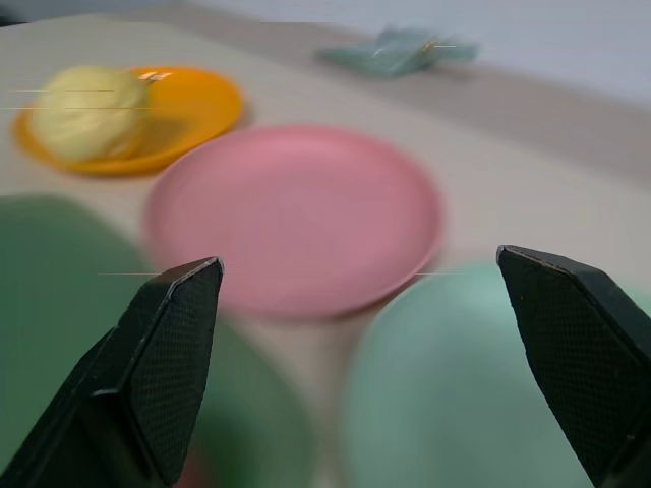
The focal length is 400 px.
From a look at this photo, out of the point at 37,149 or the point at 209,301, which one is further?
the point at 37,149

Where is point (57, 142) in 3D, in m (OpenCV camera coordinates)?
(-0.189, -0.073, 0.285)

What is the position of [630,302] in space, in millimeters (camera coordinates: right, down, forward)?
(52, 10, 67)

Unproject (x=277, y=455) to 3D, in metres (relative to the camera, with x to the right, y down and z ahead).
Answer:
(-0.018, 0.087, 0.164)

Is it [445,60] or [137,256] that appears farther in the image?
[445,60]

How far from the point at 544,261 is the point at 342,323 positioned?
0.141 metres

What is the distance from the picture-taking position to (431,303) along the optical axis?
0.208 meters

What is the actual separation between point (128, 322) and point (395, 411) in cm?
13.7

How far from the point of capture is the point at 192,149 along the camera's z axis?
30.7 centimetres

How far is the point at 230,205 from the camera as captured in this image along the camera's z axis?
0.930 ft

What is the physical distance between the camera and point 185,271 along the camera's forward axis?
0.272 feet

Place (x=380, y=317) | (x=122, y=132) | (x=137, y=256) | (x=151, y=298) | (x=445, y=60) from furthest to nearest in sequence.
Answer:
(x=445, y=60), (x=122, y=132), (x=137, y=256), (x=380, y=317), (x=151, y=298)

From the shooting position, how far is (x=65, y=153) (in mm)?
290

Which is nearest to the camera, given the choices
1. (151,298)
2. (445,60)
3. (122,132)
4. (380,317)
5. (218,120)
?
(151,298)

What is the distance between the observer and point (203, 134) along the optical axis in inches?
13.75

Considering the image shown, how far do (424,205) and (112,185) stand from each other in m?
0.230

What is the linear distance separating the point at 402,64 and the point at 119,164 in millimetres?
363

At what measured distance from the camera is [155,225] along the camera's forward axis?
0.829 ft

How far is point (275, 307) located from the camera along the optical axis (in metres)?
0.212

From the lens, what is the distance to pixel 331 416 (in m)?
0.178

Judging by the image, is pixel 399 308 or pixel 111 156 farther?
pixel 111 156

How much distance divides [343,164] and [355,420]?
0.672ft

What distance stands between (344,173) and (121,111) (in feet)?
0.562
